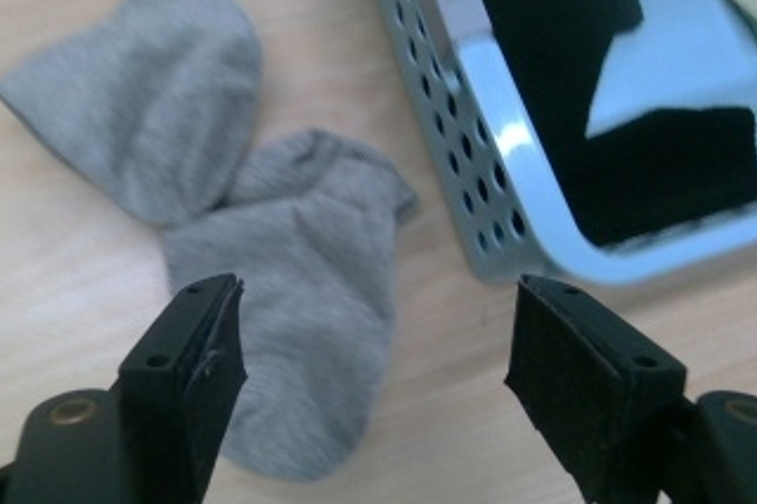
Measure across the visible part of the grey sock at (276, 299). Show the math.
Physical size ≈ 12.7 cm
Endpoints: (250, 468), (302, 133)
Size in pixels = √((302 − 250)² + (468 − 133)²) = 339 px
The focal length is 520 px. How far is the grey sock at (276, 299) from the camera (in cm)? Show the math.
Depth = focal length × physical size ÷ size in pixels = 520 × 12.7 ÷ 339 = 19.5 cm
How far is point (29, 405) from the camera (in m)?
0.183
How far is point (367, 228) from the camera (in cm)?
19.5
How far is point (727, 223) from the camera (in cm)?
12.4
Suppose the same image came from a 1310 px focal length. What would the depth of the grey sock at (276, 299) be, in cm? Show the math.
Depth = focal length × physical size ÷ size in pixels = 1310 × 12.7 ÷ 339 = 49.1 cm
